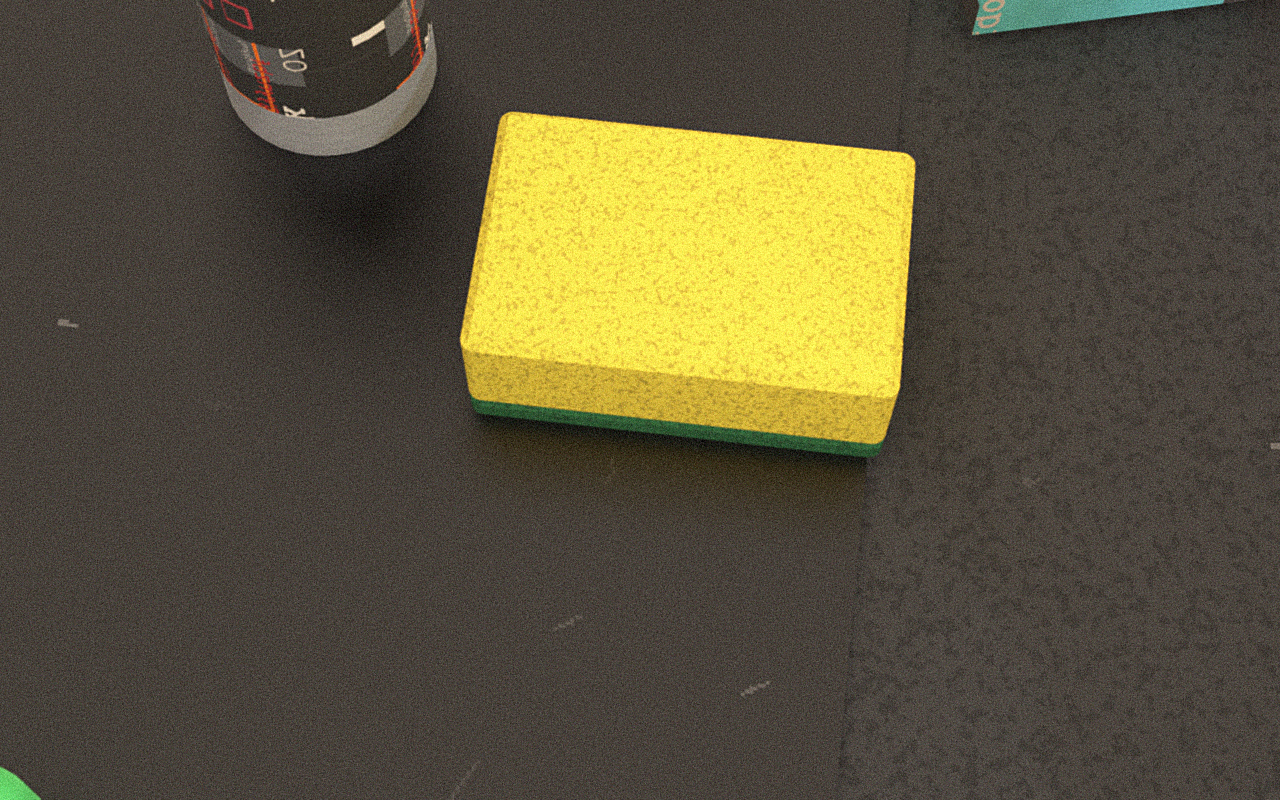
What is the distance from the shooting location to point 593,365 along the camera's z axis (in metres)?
0.375

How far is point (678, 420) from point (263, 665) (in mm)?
97

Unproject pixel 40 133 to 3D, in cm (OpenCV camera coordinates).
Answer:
(-13.6, -6.0, 43.3)

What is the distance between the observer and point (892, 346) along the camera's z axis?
37.5cm

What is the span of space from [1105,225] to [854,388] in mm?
90

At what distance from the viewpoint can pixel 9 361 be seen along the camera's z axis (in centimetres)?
40.8

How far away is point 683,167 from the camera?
0.392m

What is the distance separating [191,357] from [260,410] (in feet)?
0.066

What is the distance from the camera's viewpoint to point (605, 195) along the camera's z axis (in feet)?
1.276

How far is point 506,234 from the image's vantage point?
0.385m

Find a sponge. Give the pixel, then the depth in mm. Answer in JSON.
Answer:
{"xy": [690, 284], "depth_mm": 380}

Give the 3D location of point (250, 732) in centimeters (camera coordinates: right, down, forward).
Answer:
(-7.6, 6.5, 37.4)

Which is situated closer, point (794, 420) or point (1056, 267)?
point (794, 420)

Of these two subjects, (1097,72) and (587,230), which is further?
(1097,72)

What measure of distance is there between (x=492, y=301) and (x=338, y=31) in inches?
2.59

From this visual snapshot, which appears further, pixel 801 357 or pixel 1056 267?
pixel 1056 267

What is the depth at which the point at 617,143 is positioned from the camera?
0.394 m

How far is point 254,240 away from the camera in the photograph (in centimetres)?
42.1
